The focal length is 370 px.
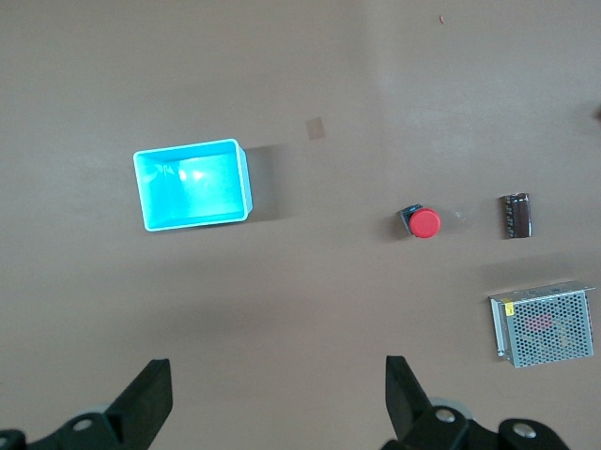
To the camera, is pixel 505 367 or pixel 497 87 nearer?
pixel 497 87

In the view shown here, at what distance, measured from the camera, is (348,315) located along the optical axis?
56.1 cm

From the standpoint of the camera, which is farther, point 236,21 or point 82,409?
point 82,409

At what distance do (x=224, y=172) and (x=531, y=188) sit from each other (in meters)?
0.450

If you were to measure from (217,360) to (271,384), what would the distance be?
3.77 inches

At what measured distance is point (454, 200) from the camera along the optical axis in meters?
0.531

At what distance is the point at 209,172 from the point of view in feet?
1.798

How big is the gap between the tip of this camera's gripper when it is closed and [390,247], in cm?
40.7

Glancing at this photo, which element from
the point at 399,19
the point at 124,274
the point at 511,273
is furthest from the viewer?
the point at 124,274

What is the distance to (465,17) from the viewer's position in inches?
19.67

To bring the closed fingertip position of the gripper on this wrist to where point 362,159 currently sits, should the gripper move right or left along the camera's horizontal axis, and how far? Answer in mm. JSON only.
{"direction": "right", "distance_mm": 96}

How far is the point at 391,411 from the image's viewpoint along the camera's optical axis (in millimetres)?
142

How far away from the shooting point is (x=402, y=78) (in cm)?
51.5

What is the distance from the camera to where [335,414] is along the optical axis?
1.906 ft

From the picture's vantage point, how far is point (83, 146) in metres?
0.556

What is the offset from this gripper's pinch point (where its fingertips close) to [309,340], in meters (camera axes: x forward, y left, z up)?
(0.405, -0.020, -0.113)

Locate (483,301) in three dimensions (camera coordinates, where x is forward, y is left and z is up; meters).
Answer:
(0.545, -0.271, -0.109)

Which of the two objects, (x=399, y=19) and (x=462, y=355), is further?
(x=462, y=355)

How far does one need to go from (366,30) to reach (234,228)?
34.4 centimetres

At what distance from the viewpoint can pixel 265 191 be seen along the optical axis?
0.547 meters

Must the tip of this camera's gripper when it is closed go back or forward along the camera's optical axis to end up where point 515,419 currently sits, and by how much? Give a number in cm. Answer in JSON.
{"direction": "back", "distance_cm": 6.3}

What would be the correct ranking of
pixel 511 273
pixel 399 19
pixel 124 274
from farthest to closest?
pixel 124 274
pixel 511 273
pixel 399 19

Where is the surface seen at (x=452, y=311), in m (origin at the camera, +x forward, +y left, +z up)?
(0.550, -0.226, -0.126)

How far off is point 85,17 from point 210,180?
0.989 feet

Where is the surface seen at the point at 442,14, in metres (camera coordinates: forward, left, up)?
(0.501, -0.194, 0.299)

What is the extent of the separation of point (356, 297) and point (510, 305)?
0.708ft
